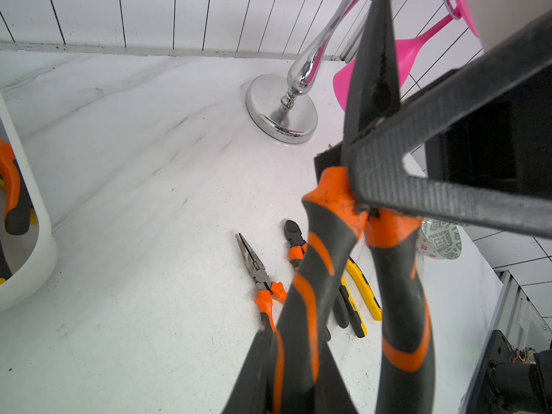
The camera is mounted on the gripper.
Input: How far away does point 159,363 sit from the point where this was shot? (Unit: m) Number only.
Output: 0.231
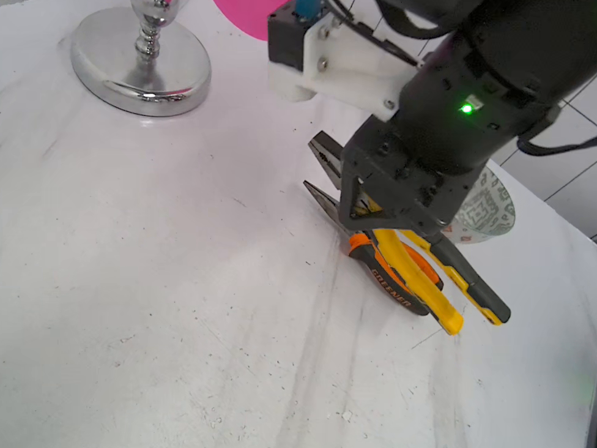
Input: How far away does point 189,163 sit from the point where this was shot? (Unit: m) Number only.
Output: 0.391
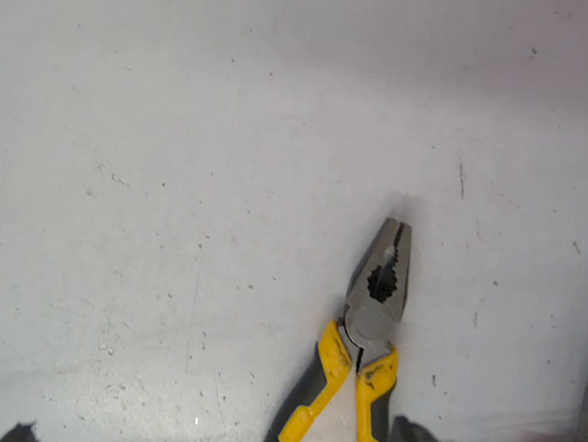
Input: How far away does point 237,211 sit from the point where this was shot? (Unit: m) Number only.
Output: 0.242
